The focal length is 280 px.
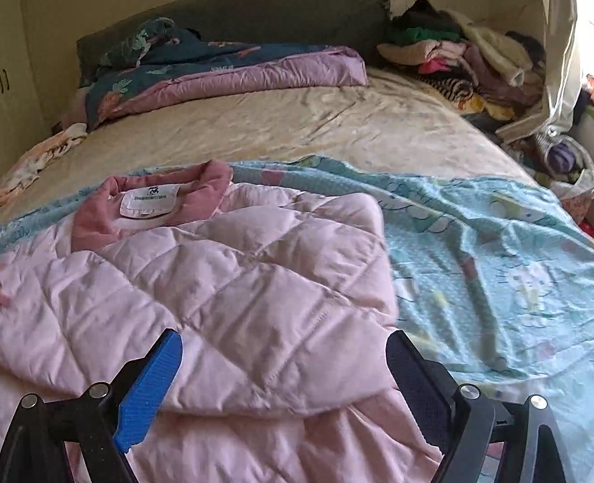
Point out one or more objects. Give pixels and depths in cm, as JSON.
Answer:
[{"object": "jacket", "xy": [240, 305], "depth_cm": 18.5}]

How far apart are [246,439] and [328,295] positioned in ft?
0.358

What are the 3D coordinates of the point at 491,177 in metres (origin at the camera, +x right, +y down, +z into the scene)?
(0.349, -0.120, 0.402)

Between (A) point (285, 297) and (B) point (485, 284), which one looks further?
(B) point (485, 284)

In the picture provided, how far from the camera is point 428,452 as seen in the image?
11.5 centimetres

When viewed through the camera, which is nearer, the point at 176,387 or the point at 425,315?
the point at 176,387

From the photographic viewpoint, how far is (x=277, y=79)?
890 millimetres

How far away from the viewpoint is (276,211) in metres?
0.250

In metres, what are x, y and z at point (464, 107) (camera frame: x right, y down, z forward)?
(0.835, -0.679, 1.082)

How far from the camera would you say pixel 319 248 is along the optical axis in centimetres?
21.3

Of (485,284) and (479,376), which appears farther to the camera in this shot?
(485,284)

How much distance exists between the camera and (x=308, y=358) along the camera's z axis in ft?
0.503

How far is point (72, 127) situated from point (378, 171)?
116.6 centimetres

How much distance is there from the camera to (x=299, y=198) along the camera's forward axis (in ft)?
1.023

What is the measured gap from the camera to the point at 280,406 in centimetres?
13.5

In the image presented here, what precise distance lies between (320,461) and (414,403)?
0.087 meters

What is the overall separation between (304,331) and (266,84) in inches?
38.06

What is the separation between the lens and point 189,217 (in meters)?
0.281
